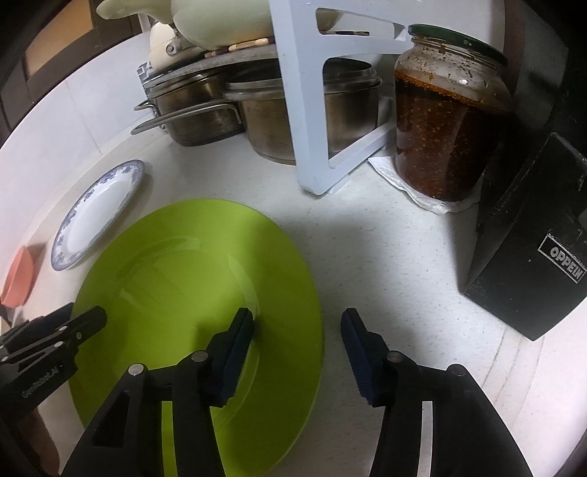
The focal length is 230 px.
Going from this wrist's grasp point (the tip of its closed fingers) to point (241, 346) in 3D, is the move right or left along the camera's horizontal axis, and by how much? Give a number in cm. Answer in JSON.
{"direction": "left", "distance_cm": 2.5}

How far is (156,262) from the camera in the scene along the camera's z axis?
0.523 ft

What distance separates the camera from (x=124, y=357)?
117 millimetres

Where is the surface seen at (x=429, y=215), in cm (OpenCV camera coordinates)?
(11.1, -3.1, 16.4)

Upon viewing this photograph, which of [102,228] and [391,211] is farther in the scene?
[102,228]

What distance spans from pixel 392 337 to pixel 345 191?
0.415ft

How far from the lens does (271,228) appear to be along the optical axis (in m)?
0.147

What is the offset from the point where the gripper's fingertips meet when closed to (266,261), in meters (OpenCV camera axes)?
(-0.020, -0.031, 0.009)

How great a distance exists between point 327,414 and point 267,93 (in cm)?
22.5

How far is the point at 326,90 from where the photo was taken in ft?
0.470

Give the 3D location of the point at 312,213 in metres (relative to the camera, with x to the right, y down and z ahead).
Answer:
(0.012, -0.031, 0.178)

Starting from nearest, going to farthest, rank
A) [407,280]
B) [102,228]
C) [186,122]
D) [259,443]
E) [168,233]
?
[259,443] → [407,280] → [168,233] → [102,228] → [186,122]

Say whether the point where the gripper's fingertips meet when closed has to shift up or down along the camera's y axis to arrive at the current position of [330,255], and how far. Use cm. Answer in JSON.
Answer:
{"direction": "up", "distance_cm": 3.4}

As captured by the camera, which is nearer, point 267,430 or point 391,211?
point 267,430

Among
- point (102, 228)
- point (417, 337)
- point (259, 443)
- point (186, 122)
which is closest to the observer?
point (259, 443)

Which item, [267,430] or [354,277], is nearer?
[267,430]

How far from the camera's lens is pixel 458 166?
13.6 centimetres

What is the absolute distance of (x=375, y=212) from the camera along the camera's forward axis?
0.171m

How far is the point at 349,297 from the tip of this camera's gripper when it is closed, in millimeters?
33

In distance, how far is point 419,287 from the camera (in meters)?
0.131

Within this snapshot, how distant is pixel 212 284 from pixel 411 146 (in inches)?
7.31

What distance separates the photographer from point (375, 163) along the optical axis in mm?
199

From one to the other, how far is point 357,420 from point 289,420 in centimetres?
4.0

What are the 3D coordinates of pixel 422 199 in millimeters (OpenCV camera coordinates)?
(105, -44, 164)

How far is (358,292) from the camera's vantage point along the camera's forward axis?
0.443 feet

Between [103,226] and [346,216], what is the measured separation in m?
0.296

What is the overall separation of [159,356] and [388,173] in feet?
0.789
